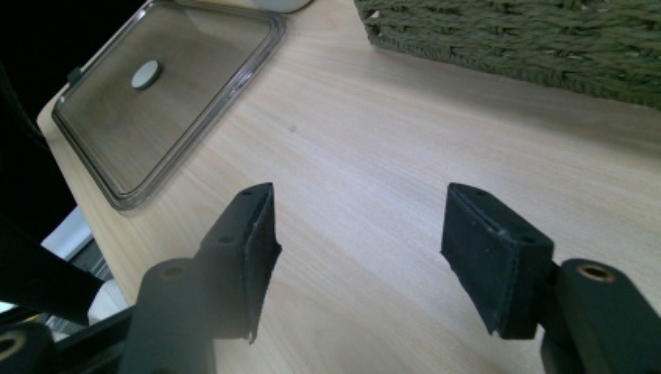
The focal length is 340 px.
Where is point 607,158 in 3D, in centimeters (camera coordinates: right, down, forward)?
(11.1, -1.1, 13.5)

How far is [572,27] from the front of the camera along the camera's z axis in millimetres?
131

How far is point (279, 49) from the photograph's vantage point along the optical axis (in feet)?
0.894

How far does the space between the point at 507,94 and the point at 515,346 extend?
0.115m

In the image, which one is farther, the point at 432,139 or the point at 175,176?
the point at 175,176

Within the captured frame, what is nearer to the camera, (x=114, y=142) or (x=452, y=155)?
(x=452, y=155)

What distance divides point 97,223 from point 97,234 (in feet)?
0.036

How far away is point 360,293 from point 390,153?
2.91 inches

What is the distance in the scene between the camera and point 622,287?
6.2 centimetres

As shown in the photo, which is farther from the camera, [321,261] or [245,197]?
[321,261]

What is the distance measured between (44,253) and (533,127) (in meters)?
0.527

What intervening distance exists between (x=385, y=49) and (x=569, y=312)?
194 mm

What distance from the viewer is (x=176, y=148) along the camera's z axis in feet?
0.842

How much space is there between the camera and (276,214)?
193 mm

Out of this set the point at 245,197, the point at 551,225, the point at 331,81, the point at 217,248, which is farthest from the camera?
the point at 331,81

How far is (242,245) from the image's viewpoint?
0.070 m

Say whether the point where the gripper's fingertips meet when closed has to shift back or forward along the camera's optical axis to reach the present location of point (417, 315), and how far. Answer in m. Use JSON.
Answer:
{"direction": "forward", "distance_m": 0.025}

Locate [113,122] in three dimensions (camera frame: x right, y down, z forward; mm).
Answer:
(-215, -63, 333)

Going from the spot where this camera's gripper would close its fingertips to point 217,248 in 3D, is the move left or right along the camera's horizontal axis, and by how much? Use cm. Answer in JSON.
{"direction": "left", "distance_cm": 3.2}

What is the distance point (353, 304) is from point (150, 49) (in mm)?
379

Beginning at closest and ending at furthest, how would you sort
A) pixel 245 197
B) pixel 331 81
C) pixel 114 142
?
pixel 245 197 < pixel 331 81 < pixel 114 142

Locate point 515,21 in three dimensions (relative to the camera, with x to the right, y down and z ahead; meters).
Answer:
(0.079, -0.071, 0.144)

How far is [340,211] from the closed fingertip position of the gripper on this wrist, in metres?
0.064

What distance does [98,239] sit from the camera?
253 millimetres

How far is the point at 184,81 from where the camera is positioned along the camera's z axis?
12.21 inches

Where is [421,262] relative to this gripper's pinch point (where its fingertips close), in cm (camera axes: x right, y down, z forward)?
(3.1, 2.7, 3.5)

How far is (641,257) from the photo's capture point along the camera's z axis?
116mm
